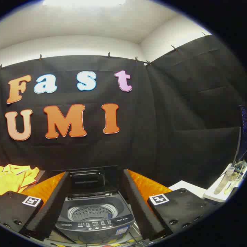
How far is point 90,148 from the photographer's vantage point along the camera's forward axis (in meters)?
0.93

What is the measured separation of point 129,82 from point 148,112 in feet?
1.44

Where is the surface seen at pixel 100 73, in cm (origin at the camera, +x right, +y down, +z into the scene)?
(-21.5, -60.8, 102.3)

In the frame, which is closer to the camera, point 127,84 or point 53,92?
point 53,92

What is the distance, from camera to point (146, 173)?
1.17m

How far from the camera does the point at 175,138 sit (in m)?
1.01

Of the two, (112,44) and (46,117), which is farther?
(112,44)

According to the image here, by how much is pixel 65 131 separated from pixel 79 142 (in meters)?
0.16

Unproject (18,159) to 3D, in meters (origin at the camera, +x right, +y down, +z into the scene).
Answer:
(-0.957, 0.412, 0.626)

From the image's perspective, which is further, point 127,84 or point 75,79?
point 127,84

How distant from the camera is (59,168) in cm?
80.0

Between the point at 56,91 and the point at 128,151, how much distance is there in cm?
96.0

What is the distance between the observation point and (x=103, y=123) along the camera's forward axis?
1.00m

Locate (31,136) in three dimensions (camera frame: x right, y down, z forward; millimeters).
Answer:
(-795, 132, 715)

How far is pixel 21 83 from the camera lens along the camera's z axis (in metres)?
0.67

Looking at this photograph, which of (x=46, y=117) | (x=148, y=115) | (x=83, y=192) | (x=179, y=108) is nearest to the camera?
(x=83, y=192)

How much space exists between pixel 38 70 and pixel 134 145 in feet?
4.42

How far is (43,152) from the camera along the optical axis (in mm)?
754

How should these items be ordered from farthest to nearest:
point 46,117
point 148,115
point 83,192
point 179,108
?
1. point 148,115
2. point 179,108
3. point 46,117
4. point 83,192

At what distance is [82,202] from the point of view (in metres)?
0.48

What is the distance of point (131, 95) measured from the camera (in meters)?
1.15

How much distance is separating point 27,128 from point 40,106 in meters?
0.27

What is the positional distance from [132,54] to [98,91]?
933 millimetres
